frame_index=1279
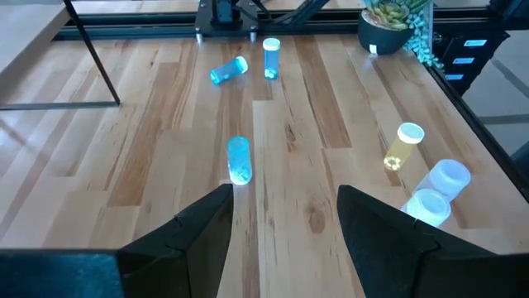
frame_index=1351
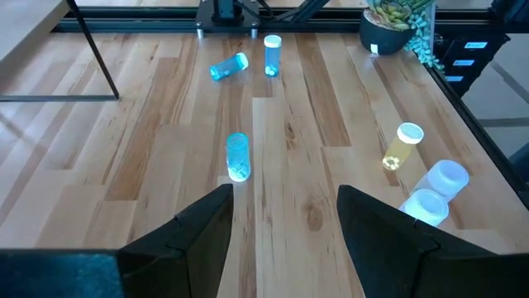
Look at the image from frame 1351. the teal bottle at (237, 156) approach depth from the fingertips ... 170 millimetres.
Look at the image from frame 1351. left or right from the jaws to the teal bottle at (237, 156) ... Left.
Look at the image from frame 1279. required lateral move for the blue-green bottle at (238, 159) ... Left.
